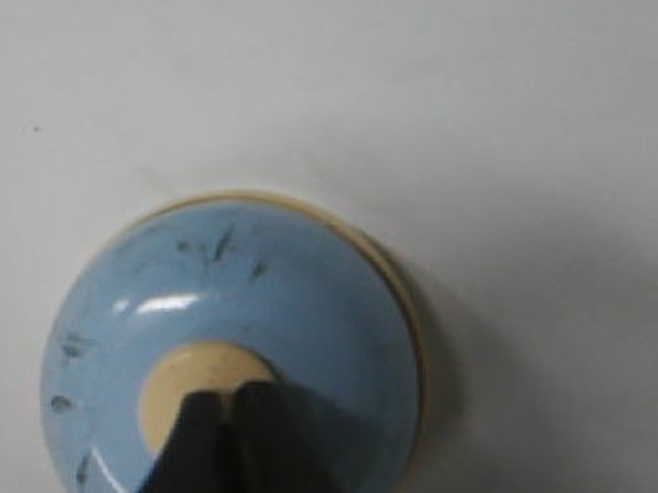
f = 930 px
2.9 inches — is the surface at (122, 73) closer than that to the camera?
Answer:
no
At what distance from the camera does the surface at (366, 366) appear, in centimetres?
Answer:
13.6 centimetres
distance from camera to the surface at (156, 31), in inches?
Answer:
6.6 inches
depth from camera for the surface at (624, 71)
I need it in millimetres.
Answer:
167 millimetres
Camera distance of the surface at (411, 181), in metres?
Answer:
0.167 metres
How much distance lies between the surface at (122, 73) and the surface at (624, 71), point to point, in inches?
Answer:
3.5 inches
